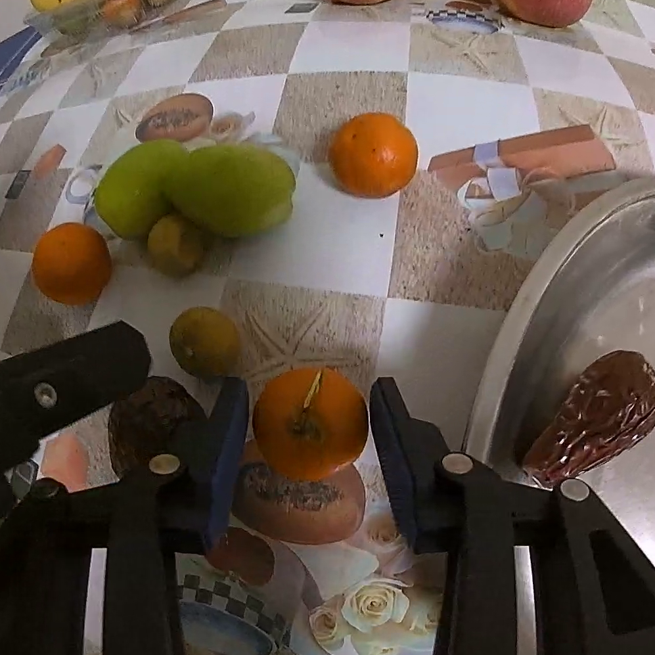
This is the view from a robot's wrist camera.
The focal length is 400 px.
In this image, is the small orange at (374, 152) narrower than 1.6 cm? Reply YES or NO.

NO.

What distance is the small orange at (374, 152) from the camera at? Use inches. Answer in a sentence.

The small orange at (374, 152) lies at roughly 5.7 in from the camera.

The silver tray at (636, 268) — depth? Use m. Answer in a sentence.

The distance between the lens and the silver tray at (636, 268) is 0.125 m.

